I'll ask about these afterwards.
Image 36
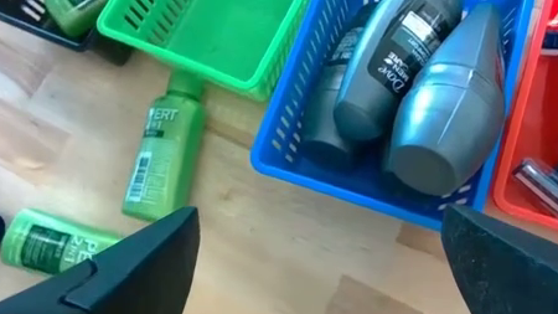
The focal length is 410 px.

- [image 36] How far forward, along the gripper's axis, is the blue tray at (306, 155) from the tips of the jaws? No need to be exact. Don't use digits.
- twelve centimetres
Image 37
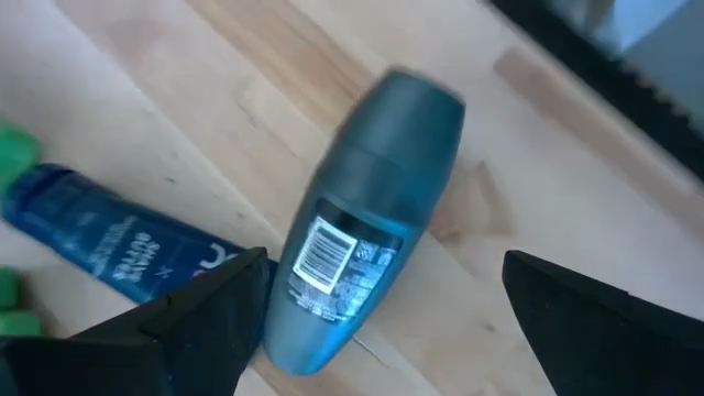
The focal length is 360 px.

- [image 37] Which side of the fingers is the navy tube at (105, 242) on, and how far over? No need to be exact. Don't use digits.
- eleven centimetres left
